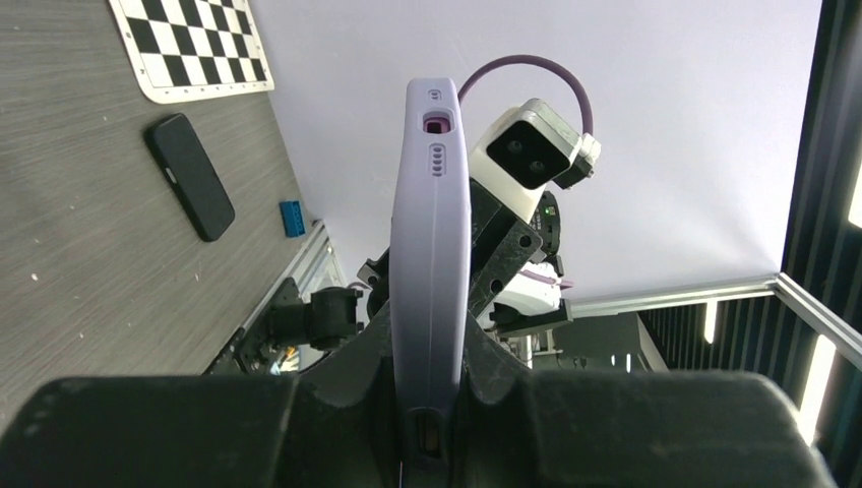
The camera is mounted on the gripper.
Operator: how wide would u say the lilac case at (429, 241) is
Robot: Maybe 1.3 cm.
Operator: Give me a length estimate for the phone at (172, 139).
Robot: Maybe 15.2 cm.
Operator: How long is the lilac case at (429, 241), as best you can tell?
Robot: About 8.4 cm, I think.
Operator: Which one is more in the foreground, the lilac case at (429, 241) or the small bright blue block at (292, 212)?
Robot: The closer one is the lilac case.
